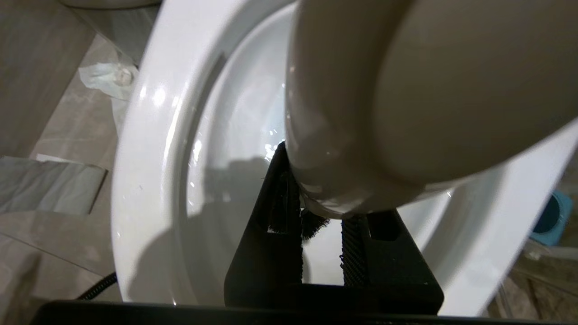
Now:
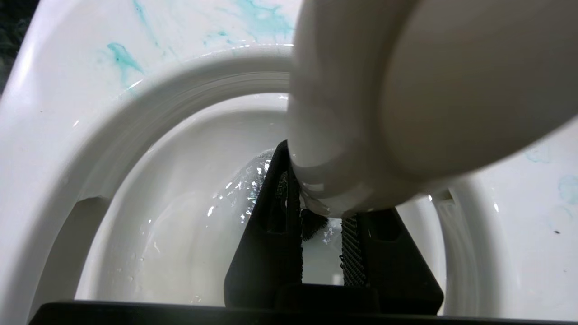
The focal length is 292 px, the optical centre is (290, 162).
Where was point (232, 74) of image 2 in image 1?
out of view
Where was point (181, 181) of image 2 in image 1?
[270, 63]
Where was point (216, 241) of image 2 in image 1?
[279, 124]
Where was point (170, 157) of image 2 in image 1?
[273, 37]
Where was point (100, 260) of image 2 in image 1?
[215, 109]
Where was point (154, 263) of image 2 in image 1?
[238, 129]
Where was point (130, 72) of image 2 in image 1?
out of view
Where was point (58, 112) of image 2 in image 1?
out of view
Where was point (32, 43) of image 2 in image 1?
out of view
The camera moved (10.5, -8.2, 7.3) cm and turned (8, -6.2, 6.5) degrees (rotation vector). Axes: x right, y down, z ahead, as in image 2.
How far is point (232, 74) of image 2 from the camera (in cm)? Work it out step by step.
Same point in image 1: out of view, so can't triangulate
Depth ≈ 20.3 cm
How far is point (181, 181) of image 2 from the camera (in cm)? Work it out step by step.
Same point in image 1: (270, 63)
Lens distortion: small
Without the rotation = (270, 63) rotated by (-8, 6.2, -6.5) degrees = (293, 108)
Disparity in x = 293 − 181 = 112 px
Pixels from centre = 293 − 290 = 3 px
Depth = (focal length × move right − pixels from centre × move ahead) / disparity = (292 × 10.5 − 3 × 7.3) / 112 = (3066 − 21.9) / 112 = 3044.1 / 112 = 27.2 cm
